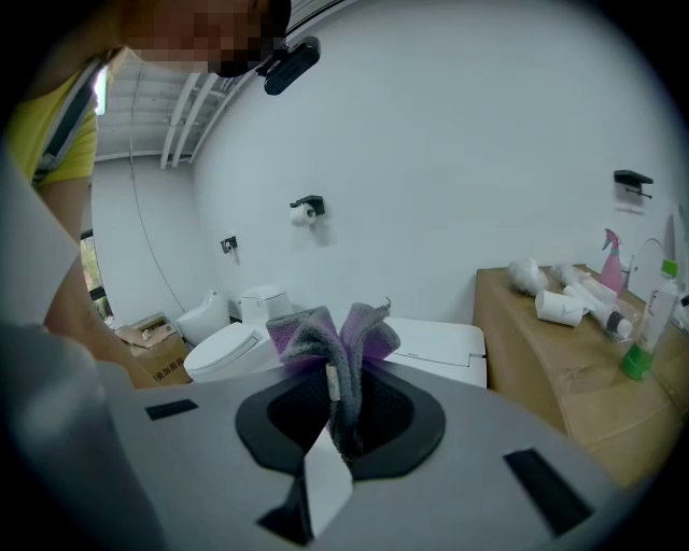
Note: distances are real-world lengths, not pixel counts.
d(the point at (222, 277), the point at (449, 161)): 97.7 inches.
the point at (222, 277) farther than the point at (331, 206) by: 40.0 inches.
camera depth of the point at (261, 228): 45.8 inches.
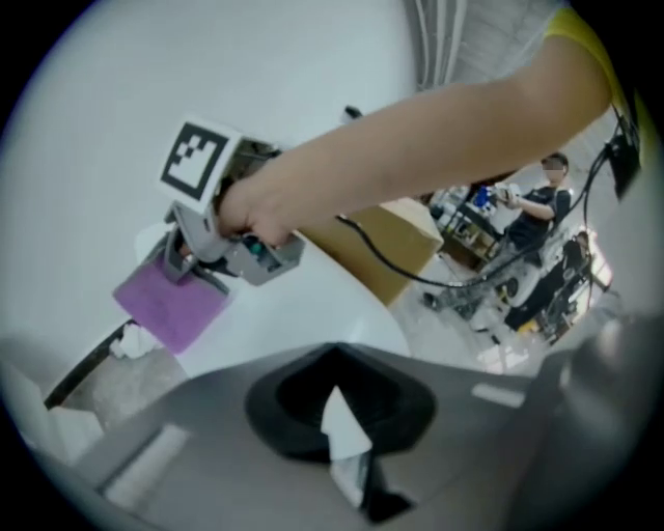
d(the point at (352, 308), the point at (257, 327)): 7.6 inches.
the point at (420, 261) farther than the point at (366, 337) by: 3.0 inches.
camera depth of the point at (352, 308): 13.1 inches.
